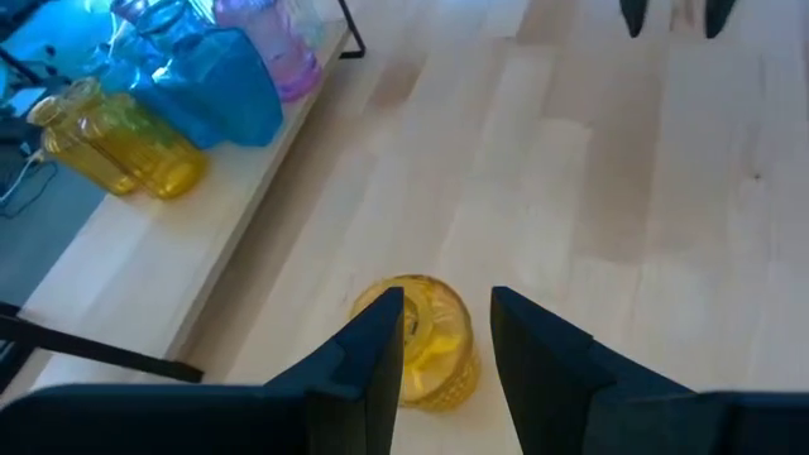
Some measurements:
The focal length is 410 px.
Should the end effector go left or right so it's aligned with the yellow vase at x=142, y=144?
Left

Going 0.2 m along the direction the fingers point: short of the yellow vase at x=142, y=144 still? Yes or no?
Yes

